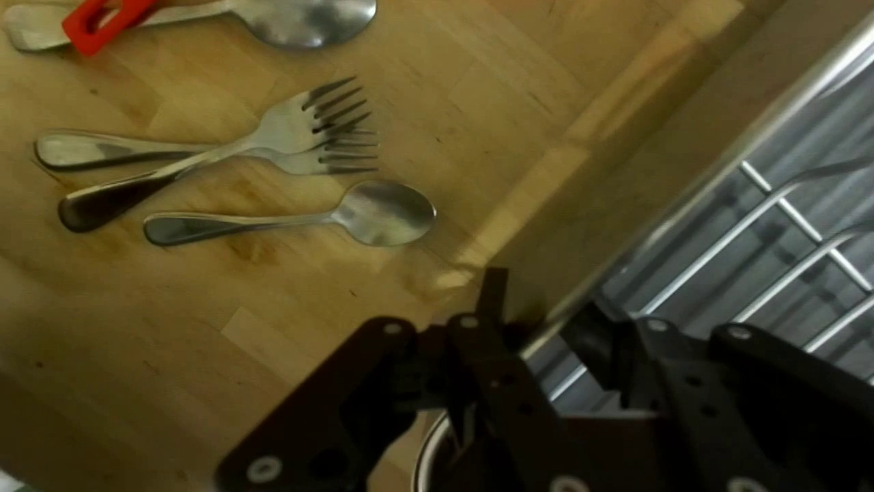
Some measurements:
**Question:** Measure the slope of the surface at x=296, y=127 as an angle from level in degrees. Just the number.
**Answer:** 3

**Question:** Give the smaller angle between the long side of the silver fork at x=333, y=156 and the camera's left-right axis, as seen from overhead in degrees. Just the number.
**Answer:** 2

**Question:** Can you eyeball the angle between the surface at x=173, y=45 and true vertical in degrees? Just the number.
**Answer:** 90

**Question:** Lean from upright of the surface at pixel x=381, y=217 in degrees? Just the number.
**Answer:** 78

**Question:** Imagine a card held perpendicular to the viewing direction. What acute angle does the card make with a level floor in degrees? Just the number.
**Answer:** 15

